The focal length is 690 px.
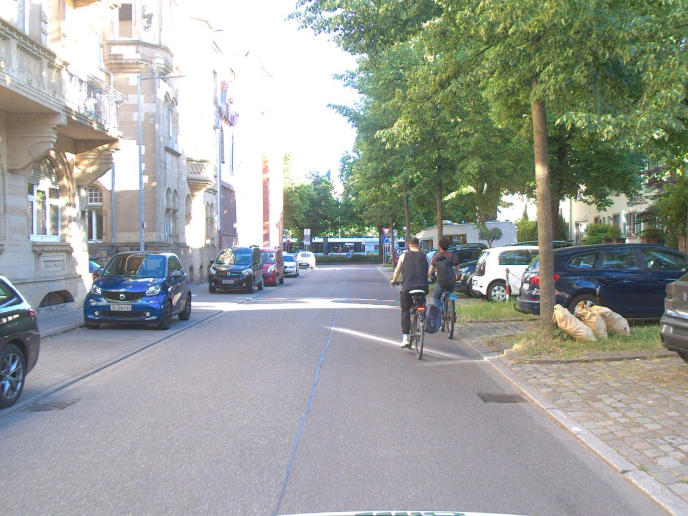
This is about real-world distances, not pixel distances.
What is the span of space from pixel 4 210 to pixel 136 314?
3.52m

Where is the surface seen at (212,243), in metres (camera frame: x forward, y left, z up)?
(37.50, 7.03, 0.75)

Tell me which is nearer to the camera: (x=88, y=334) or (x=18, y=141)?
(x=88, y=334)

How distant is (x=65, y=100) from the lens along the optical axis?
1492 cm

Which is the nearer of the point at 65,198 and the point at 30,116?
the point at 30,116

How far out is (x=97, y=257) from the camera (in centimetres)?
2191

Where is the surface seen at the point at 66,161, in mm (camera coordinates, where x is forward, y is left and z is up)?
(17850, 7016, 2325)

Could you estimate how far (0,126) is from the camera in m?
14.5

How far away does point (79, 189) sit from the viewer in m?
18.6

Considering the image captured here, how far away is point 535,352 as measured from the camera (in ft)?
32.5

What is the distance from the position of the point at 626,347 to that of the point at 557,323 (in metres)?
1.05

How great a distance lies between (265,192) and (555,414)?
2214 inches

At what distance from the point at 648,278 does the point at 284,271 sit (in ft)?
85.2

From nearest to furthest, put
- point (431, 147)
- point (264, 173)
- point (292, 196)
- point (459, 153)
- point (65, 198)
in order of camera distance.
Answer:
1. point (65, 198)
2. point (459, 153)
3. point (431, 147)
4. point (264, 173)
5. point (292, 196)

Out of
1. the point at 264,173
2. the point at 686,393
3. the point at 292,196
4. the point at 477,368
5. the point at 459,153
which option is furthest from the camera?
the point at 292,196

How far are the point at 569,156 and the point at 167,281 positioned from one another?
2028cm

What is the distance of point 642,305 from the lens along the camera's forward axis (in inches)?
488

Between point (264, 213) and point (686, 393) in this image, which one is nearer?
point (686, 393)

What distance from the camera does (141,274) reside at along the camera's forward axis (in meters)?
14.8

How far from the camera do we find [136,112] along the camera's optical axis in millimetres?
26043

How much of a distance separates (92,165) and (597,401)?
49.6 feet

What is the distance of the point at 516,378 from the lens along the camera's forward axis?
8.56 meters

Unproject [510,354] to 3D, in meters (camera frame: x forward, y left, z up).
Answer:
(10.20, -2.47, -1.36)
